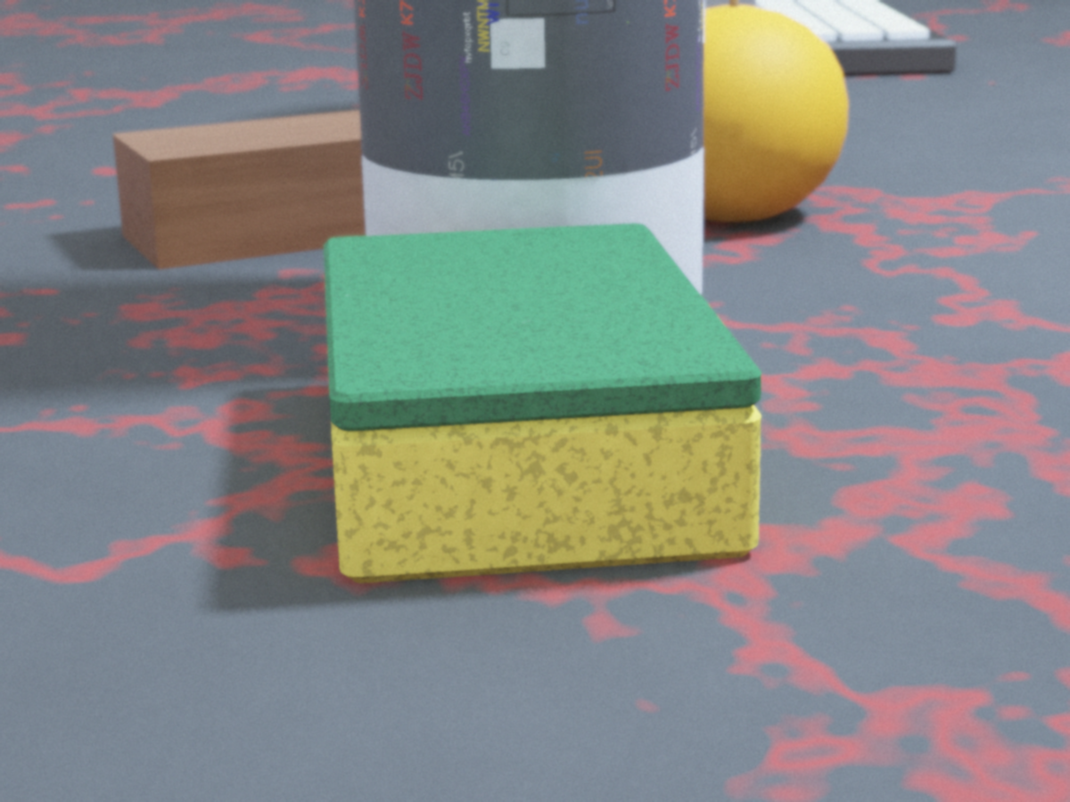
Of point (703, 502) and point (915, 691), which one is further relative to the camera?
point (703, 502)

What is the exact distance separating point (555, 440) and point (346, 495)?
33mm

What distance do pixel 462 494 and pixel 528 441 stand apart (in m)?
0.013

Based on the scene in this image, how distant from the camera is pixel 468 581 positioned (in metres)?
0.279

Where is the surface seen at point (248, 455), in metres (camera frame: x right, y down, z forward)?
(-0.053, 0.010, 0.333)

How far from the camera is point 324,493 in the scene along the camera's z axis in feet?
1.033

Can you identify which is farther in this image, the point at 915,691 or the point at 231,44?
the point at 231,44

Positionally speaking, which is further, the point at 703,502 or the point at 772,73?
the point at 772,73

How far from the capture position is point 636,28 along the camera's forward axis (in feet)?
1.193

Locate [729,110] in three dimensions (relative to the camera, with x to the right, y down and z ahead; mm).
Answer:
(50, -75, 467)

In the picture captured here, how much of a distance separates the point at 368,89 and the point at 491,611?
15.3 centimetres

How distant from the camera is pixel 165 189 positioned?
45.9 centimetres

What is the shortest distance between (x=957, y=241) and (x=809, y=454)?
16.8 cm

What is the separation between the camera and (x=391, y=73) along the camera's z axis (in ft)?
1.223

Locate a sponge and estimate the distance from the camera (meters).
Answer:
[533, 405], 0.271 meters

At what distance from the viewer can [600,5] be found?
35.8 cm

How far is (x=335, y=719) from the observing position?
0.238 metres

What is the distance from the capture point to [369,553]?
0.275 metres
